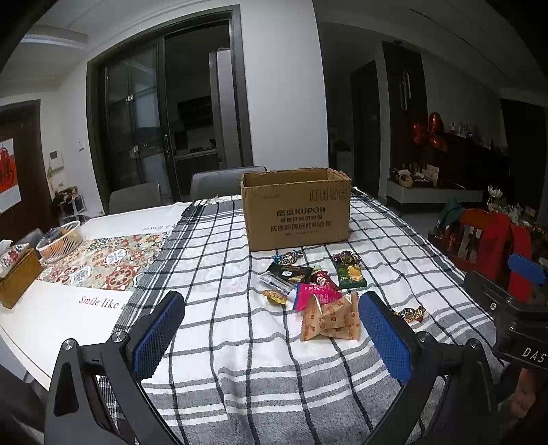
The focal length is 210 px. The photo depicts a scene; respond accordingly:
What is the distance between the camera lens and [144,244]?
55.3 cm

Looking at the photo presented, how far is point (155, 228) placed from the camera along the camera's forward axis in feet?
2.157

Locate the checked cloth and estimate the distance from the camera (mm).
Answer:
[213,239], 546 mm

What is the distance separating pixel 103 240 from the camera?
0.614 metres

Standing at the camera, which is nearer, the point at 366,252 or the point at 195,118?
the point at 366,252

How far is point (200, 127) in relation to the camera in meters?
3.297

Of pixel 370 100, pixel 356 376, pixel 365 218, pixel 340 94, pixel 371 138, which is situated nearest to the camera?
pixel 356 376

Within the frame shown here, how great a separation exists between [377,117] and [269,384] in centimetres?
315.8

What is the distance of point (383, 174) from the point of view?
2.542 meters

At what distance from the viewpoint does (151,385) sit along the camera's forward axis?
0.188 m

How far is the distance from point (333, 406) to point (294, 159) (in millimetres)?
1589

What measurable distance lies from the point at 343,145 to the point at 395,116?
1.464 m

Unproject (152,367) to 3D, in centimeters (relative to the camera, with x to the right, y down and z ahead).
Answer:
(-4.9, 5.5, 6.3)

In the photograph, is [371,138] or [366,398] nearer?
[366,398]

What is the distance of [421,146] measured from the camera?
2.096 metres

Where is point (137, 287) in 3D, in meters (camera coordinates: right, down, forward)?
(-0.283, 0.114, 0.370)

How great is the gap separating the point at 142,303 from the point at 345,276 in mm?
386

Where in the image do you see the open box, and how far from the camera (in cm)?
(296,209), 43.1 cm

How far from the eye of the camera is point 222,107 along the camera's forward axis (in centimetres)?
151.6
